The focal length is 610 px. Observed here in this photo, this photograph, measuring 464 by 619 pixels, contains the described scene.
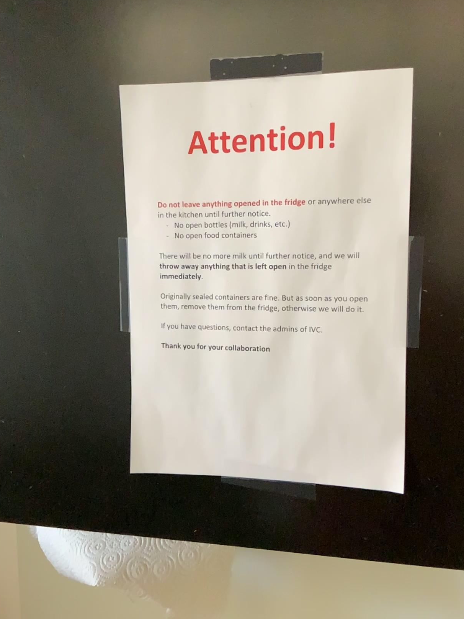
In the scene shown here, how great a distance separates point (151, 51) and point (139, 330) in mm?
209

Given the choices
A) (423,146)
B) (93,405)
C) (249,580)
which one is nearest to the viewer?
(423,146)

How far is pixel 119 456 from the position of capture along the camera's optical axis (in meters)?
0.50

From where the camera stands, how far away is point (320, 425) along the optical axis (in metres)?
0.46

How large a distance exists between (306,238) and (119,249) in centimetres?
14

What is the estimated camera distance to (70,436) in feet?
1.67

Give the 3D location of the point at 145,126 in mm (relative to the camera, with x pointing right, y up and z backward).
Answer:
(-65, 137, -457)

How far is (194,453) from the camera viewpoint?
485 mm

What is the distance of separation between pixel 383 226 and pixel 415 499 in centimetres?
20

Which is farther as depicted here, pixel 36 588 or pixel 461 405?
pixel 36 588

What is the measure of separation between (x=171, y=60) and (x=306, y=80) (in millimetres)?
102

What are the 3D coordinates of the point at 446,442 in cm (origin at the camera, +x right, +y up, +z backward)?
(15, -9, -44)

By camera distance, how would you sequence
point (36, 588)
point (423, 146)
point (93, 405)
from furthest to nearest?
point (36, 588) > point (93, 405) > point (423, 146)

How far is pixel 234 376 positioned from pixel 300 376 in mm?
51

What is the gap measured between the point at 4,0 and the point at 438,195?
1.19 feet

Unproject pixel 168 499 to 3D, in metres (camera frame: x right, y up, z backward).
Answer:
(-0.05, -0.15, -0.50)

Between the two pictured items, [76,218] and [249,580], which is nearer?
[76,218]

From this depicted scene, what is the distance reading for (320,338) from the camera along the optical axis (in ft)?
1.47

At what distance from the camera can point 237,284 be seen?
459 mm

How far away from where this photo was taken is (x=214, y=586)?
0.71 metres

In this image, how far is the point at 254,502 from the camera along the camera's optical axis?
1.58ft

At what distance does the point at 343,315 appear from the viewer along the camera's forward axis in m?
0.44

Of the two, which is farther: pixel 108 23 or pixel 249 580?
pixel 249 580
